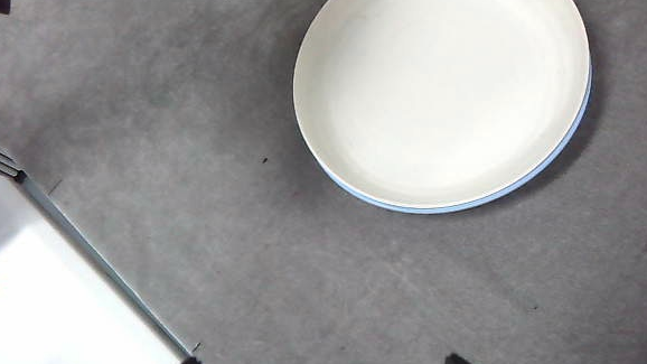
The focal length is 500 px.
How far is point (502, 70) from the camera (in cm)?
36.3
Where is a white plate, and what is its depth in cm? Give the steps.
Pixel: (440, 93)
Opposite edges: (294, 98), (587, 98)
Size in pixels = 587 - 294 = 293 px
Physical size ≈ 19.9 cm
Depth = focal length × physical size / size in pixels = 500 × 19.9 / 293 = 34.0 cm
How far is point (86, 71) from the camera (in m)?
0.50
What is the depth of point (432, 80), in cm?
37.9
